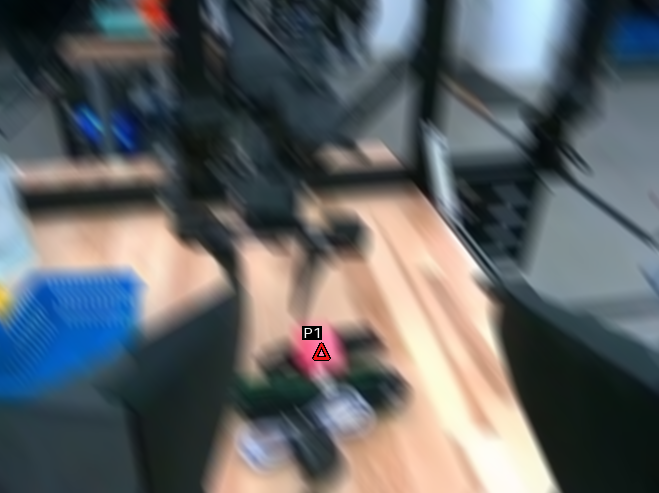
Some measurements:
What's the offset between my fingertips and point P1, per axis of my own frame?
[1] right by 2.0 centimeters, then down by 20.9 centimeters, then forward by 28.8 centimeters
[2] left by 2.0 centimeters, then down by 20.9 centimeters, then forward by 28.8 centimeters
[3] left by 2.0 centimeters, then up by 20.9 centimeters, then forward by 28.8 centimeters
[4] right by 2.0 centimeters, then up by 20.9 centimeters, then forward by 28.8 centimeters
2
